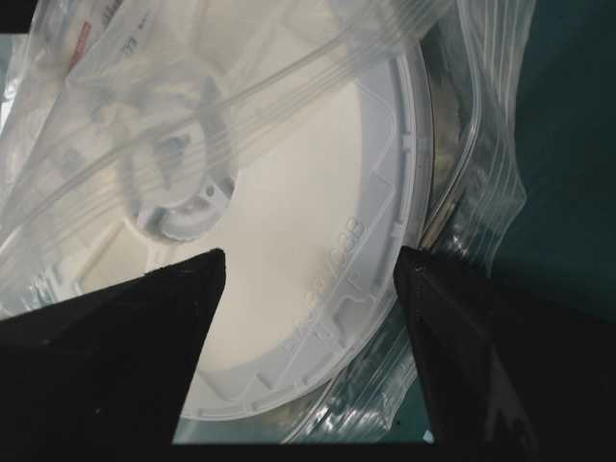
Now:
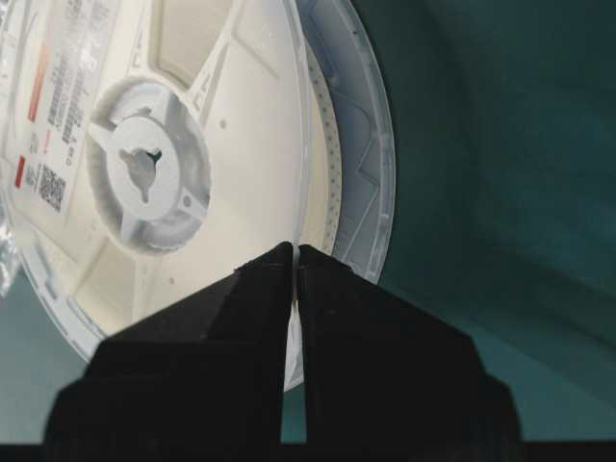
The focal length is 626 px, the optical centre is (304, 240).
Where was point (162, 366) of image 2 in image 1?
on the gripper
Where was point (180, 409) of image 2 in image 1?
on the gripper
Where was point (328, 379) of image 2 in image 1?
on the gripper
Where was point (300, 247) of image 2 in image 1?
moved
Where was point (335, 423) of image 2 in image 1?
on the gripper
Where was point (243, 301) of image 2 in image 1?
on the gripper
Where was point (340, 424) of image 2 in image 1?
on the gripper
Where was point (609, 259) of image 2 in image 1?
out of view
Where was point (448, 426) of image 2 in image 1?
on the gripper
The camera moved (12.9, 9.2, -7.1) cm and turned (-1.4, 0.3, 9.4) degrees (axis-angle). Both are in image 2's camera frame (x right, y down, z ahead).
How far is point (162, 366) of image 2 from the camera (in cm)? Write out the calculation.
In image 1: it moves with the camera, so can't triangulate
Depth by eye ≈ 8.1 cm
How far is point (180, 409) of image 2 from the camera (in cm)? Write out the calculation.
In image 1: it moves with the camera, so can't triangulate
Depth by eye ≈ 7.8 cm
